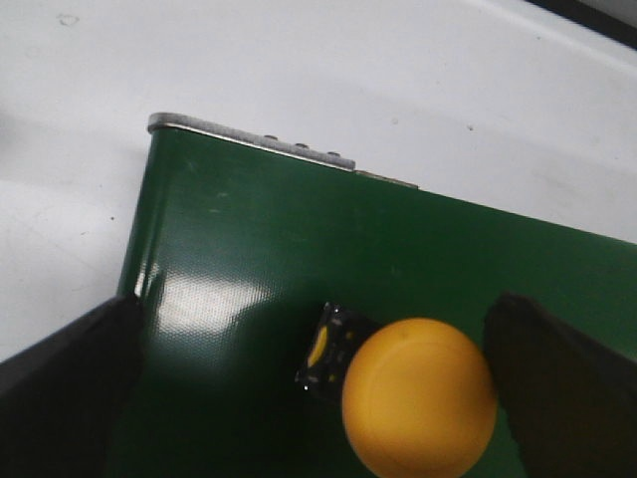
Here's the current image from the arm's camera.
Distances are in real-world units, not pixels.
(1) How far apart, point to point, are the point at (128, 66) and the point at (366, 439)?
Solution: 0.213 m
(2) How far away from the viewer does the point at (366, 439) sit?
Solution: 0.108 m
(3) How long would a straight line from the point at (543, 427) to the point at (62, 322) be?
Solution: 0.205 m
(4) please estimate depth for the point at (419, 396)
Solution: 0.110 m
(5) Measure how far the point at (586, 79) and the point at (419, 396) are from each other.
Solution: 0.333 m
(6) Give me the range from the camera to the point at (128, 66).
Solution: 0.245 m
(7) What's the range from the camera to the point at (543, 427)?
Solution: 0.084 m
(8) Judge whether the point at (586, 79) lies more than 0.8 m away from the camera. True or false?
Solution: false
